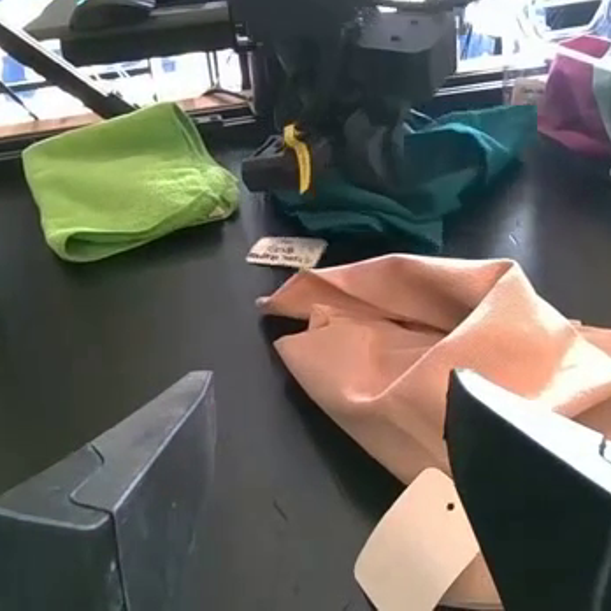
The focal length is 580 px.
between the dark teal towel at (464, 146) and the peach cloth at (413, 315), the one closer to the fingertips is the peach cloth.
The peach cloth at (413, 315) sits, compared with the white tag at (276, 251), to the right in the photo.
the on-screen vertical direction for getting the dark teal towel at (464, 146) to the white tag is down
